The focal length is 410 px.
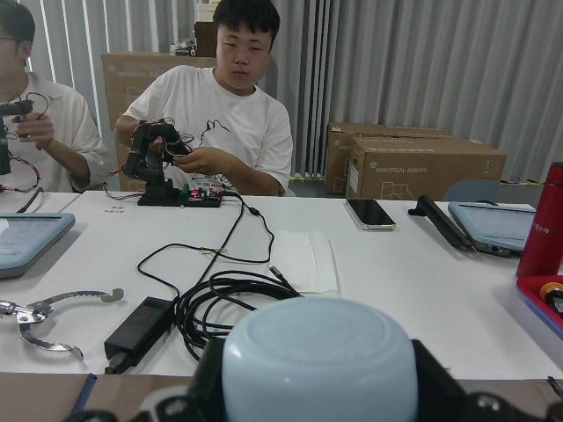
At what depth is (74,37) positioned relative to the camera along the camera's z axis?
2921 mm

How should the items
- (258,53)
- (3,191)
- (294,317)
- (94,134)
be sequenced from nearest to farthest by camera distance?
1. (294,317)
2. (3,191)
3. (258,53)
4. (94,134)

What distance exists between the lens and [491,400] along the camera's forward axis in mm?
105

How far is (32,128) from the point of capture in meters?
1.079

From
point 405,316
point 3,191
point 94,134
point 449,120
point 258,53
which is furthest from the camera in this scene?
point 449,120

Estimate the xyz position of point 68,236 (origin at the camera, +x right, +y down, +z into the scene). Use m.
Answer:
(-0.439, 0.053, 0.833)

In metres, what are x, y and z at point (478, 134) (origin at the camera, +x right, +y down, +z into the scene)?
(1.587, -0.628, 3.333)

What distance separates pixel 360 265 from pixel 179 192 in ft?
1.662

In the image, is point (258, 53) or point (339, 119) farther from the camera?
point (339, 119)

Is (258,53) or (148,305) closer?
(148,305)

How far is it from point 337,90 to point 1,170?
260.2 centimetres

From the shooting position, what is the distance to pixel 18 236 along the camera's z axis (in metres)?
0.762

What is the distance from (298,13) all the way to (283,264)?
2.663 meters

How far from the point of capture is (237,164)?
125.7 centimetres

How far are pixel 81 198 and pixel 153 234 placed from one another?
0.286 metres

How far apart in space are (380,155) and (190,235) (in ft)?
6.162

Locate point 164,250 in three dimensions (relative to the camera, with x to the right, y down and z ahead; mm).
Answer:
(-233, 77, 804)

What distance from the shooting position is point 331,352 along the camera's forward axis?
114 mm

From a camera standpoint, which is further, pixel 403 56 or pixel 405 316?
pixel 403 56

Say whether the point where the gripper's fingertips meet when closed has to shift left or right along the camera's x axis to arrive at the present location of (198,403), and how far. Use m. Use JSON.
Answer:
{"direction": "left", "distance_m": 0.035}

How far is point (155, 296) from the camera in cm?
66.6

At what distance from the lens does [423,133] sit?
10.093 feet

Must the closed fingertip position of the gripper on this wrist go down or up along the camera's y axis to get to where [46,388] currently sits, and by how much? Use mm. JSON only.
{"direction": "down", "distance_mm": 116}

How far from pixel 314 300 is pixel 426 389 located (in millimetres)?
45

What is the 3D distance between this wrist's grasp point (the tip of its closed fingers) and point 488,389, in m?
0.354

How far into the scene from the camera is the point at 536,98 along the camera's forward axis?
127.18 inches

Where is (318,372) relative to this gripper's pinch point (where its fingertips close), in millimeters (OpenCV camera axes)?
(-3, -16, -54)
